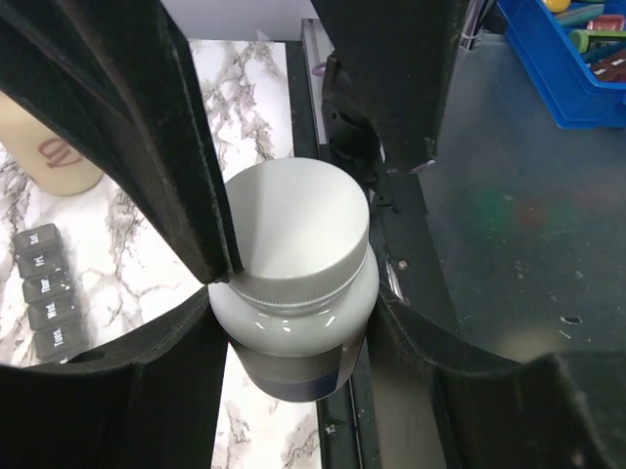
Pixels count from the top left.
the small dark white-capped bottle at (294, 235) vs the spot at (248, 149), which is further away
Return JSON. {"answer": "spot at (248, 149)"}
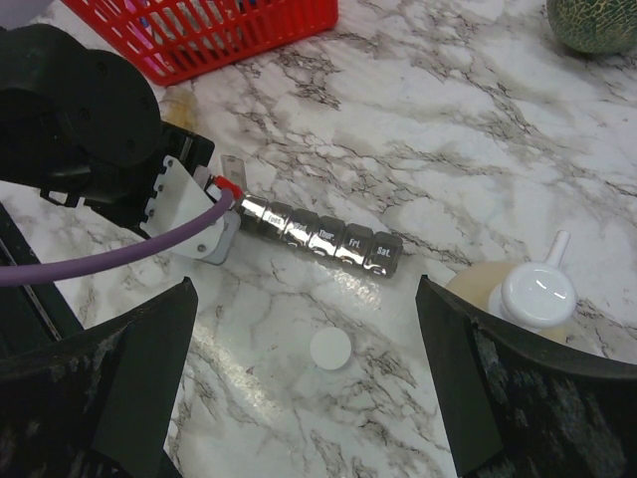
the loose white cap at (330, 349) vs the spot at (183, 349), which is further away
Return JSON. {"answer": "loose white cap at (330, 349)"}
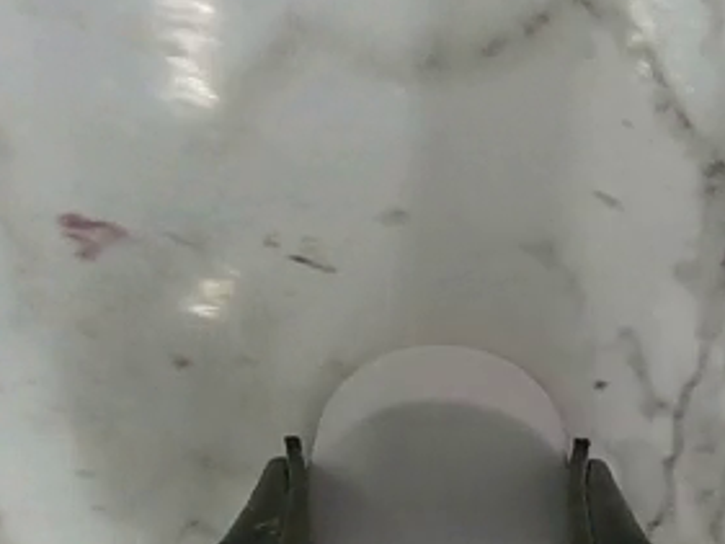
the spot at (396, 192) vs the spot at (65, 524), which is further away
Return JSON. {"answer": "spot at (65, 524)"}
